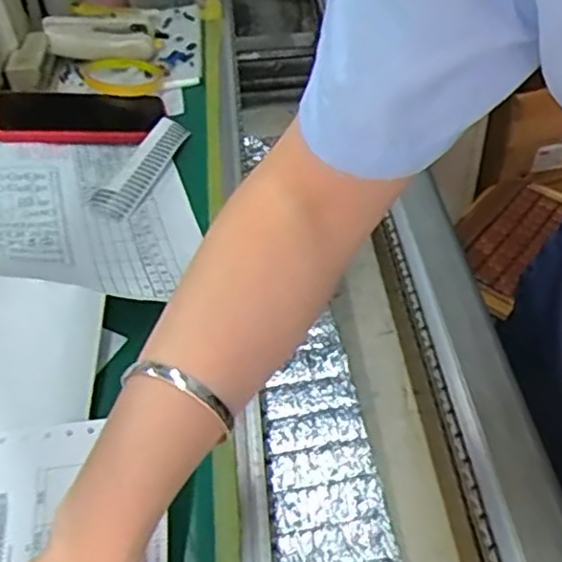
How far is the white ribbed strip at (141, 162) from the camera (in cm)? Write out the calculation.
Endpoints: (183, 127), (103, 214)
Actual span ≈ 10.8 cm
Apparent span = sqrt((183 - 103)^2 + (214 - 127)^2) = 118 px
Focal length ≈ 680 px
Distance from the camera = focal length * actual span / apparent span = 680 * 10.8 / 118 = 62.2 cm
